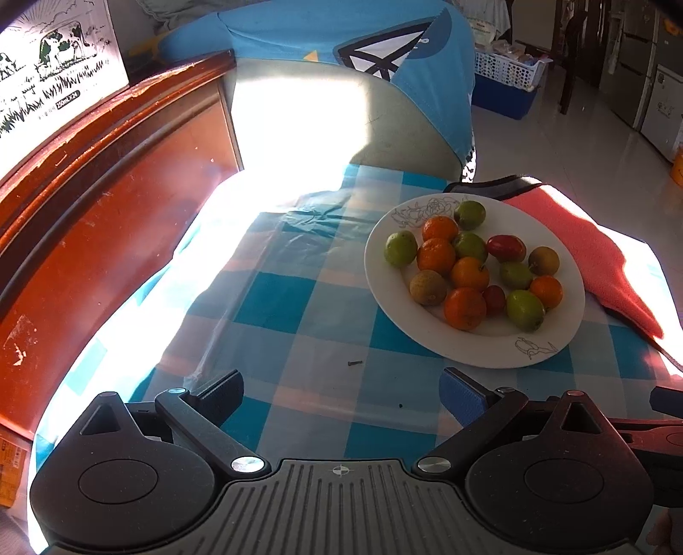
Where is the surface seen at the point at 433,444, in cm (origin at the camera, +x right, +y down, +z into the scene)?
(5.8, 9.4, 18.1)

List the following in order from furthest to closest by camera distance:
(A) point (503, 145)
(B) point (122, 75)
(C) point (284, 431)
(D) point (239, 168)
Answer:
(A) point (503, 145), (D) point (239, 168), (B) point (122, 75), (C) point (284, 431)

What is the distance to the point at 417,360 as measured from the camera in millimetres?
220

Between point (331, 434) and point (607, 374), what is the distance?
0.23 metres

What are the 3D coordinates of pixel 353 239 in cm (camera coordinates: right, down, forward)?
(1.0, -5.4, 30.5)

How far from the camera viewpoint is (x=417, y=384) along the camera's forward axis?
20.8cm

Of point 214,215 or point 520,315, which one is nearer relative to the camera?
point 520,315

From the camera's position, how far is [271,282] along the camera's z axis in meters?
0.27

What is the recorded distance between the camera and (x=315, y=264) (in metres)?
0.29

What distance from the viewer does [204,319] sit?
0.834 feet

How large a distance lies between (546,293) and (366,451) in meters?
0.18

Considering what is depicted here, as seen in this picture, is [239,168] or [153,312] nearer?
[153,312]

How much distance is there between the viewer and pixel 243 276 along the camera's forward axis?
0.28 metres

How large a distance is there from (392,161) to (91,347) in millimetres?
395

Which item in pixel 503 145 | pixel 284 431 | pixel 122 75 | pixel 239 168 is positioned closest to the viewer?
pixel 284 431

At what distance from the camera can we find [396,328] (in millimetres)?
238

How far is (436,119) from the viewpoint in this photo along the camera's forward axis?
0.31 metres

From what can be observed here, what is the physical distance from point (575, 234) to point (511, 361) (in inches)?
6.96

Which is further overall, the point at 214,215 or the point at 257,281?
the point at 214,215

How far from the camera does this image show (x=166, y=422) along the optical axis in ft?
0.26

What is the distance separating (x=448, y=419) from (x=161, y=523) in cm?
18.7

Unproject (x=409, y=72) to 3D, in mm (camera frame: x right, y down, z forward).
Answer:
(72, -243, 280)

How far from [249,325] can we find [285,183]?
0.21 meters
